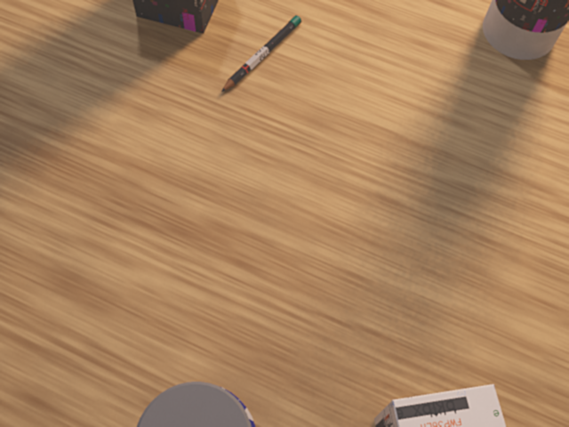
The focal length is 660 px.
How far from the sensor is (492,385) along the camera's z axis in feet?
1.458

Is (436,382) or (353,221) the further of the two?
(353,221)

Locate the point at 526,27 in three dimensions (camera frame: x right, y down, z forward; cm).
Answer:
(23.1, -17.7, 63.0)

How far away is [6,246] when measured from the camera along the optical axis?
0.560 meters

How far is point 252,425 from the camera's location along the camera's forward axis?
1.348ft

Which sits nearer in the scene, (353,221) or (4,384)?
(4,384)

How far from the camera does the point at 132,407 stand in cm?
50.6

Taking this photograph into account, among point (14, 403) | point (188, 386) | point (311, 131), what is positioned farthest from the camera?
point (311, 131)

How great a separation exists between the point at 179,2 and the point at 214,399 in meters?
0.400

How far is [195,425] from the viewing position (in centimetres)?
39.2

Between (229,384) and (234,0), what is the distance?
0.396 m

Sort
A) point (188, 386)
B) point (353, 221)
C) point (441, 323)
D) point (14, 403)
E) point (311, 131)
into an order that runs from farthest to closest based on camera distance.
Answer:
point (311, 131) > point (353, 221) > point (441, 323) > point (14, 403) > point (188, 386)

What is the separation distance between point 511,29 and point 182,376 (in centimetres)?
44.6

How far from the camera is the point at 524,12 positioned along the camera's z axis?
0.618 m

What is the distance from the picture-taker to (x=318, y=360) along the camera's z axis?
52.7cm

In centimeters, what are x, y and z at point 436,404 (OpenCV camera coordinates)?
(10.1, 12.6, 43.8)

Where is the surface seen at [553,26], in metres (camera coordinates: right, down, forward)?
(0.255, -0.177, 0.626)

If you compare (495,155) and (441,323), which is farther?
(495,155)

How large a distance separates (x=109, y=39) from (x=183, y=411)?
41.1 centimetres

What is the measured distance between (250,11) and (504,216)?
1.076ft

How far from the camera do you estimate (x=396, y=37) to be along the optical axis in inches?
26.59

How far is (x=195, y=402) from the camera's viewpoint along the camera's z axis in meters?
0.398

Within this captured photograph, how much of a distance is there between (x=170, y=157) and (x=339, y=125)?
16.1 cm
